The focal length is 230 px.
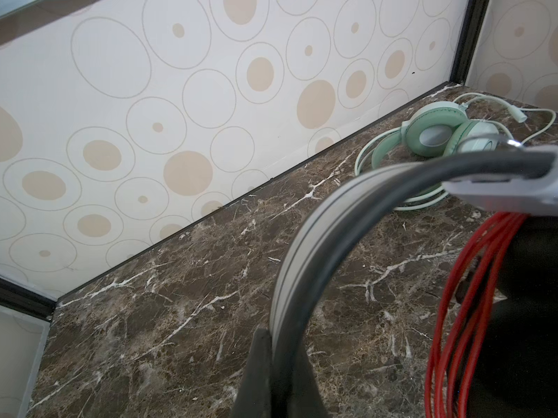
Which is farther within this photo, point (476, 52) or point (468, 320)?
point (476, 52)

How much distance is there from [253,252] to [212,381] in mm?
203

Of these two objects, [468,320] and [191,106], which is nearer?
[468,320]

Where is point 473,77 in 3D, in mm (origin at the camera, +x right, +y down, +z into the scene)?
(532, -339, 646)

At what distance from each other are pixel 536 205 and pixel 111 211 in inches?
24.05

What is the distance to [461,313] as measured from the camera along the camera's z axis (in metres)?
0.131

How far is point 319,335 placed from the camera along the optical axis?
339 mm

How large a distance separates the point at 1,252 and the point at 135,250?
225 millimetres

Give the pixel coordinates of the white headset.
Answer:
[307,234]

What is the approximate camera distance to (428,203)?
1.326ft

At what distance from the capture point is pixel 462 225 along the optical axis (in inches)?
15.06

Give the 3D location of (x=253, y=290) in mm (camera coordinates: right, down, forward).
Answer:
(-45, 134, 411)

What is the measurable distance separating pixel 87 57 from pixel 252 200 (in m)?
0.362

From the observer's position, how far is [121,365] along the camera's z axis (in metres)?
0.391

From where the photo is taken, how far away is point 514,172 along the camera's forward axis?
7.0 cm

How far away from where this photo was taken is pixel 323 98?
21.96 inches

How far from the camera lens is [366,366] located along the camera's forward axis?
0.302 m

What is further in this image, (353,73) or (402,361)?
(353,73)
